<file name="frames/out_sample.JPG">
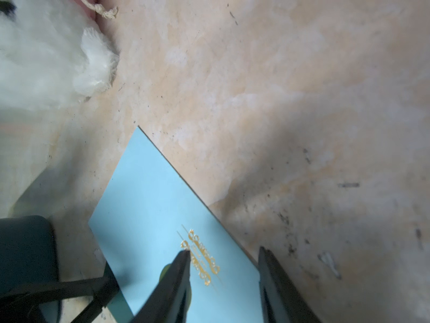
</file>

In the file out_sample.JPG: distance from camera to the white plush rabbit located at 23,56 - 0.148m
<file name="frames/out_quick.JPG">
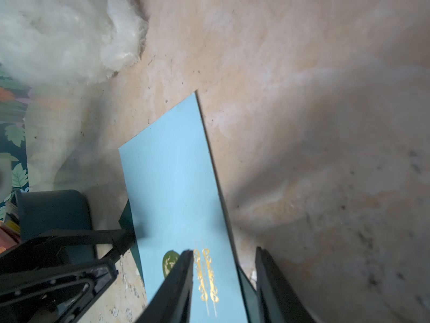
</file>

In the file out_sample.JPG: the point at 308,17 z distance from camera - 0.091m
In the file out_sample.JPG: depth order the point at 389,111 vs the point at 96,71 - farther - the point at 96,71
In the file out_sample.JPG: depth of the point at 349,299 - 0.078m
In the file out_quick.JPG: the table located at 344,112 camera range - 0.074m
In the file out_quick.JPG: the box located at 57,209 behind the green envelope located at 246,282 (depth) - 0.117m
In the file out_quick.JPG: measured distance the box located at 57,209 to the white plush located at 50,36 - 0.179m
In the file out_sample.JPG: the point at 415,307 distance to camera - 0.068m
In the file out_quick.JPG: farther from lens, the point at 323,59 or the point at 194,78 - the point at 194,78
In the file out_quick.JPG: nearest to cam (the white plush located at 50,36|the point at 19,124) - the white plush located at 50,36
